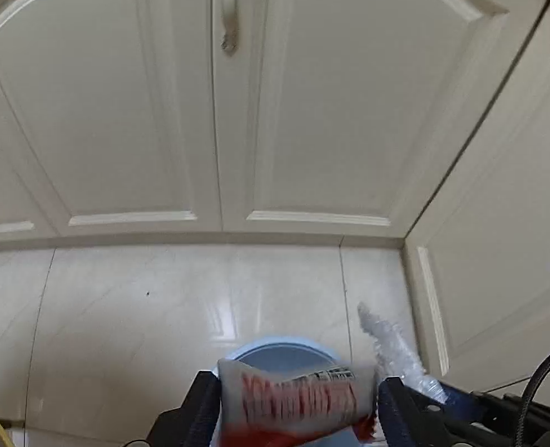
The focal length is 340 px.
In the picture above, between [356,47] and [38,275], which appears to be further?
[38,275]

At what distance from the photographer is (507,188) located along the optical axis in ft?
1.615

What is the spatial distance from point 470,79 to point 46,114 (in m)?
0.619

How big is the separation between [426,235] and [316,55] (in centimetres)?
49.3

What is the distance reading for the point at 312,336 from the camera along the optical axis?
2.431 ft

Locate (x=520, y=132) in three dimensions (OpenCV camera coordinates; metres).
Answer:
(0.367, -0.162, 0.447)

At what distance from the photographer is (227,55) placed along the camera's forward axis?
16.64 inches

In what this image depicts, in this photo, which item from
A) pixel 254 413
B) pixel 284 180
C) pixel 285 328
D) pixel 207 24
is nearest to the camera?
pixel 254 413

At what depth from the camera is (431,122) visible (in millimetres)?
499

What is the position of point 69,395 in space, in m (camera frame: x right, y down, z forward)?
(-0.461, 0.346, 0.624)

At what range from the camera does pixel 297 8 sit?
36.6 centimetres

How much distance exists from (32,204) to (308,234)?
0.606 m

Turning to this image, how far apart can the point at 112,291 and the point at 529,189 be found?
0.851m

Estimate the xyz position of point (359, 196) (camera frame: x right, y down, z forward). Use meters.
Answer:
(0.157, -0.054, 0.661)

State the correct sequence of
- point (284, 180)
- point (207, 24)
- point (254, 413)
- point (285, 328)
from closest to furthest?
point (254, 413) → point (207, 24) → point (284, 180) → point (285, 328)

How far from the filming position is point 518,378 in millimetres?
437

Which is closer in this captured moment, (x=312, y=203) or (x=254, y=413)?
(x=254, y=413)

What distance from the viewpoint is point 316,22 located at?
38.2 cm

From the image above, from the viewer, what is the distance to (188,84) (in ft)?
1.494

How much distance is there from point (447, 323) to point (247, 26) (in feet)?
2.169

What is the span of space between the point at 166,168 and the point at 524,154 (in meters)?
0.577

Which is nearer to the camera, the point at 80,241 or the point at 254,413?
the point at 254,413

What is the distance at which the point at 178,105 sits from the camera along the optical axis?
484 millimetres
